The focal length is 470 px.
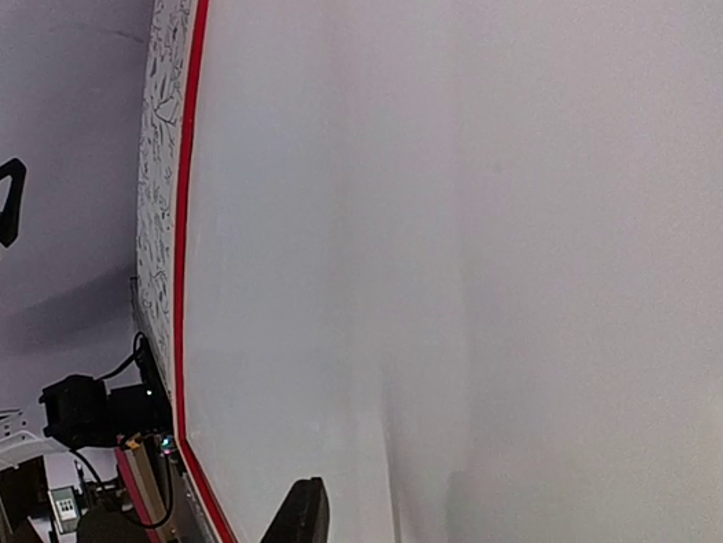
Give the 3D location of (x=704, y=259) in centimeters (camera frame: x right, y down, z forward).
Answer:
(6.3, -0.2, 7.0)

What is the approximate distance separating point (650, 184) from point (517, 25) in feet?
0.159

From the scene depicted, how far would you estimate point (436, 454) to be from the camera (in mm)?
138

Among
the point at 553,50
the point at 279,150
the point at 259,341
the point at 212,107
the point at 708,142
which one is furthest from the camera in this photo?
the point at 212,107

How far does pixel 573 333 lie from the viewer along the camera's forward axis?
96 mm

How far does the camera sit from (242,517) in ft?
1.095

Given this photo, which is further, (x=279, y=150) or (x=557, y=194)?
(x=279, y=150)

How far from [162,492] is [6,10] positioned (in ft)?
2.725

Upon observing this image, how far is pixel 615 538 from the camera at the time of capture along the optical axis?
0.287 ft

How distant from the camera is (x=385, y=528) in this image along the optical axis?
16.7 centimetres

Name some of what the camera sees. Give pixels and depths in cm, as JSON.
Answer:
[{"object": "sheet", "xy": [529, 205], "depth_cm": 10.2}]

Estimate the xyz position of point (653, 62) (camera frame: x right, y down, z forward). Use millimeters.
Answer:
(56, -39, 71)

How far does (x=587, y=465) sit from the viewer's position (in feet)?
0.309

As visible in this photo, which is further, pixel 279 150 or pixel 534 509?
pixel 279 150

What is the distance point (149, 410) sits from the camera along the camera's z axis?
1.756ft

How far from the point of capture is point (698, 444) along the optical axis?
0.072 m

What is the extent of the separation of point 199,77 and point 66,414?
1.394ft
